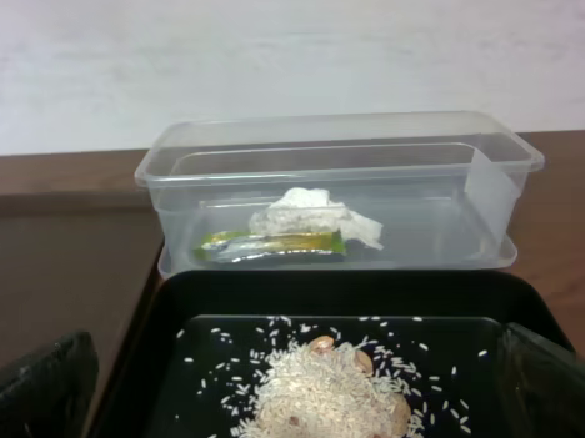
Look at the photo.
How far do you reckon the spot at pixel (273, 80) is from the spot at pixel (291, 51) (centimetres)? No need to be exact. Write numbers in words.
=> Five centimetres.
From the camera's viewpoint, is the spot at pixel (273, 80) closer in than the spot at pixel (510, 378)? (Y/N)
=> N.
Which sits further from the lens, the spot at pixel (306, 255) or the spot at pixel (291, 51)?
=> The spot at pixel (291, 51).
